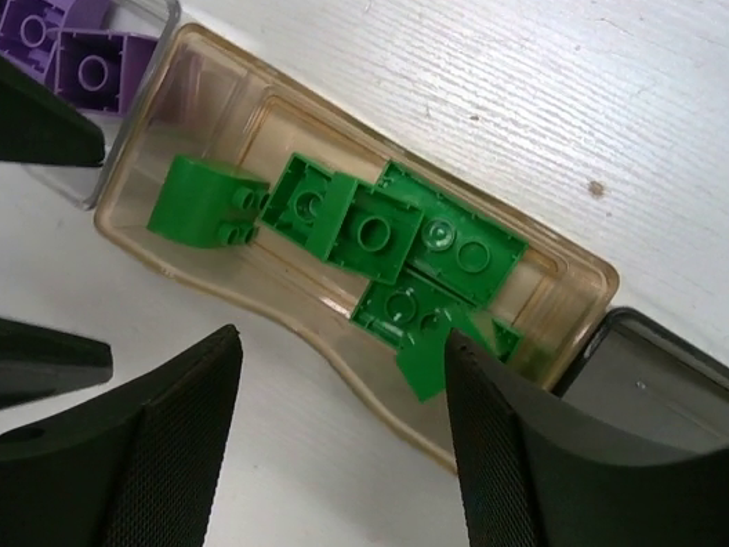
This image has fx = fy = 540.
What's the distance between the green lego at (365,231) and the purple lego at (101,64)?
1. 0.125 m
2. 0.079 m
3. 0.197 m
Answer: 1
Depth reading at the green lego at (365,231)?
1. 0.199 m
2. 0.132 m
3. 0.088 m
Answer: 1
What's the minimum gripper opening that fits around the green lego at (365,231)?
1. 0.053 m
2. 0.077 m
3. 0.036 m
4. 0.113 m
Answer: 3
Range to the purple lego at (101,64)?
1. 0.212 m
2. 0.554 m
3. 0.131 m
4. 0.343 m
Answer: 1
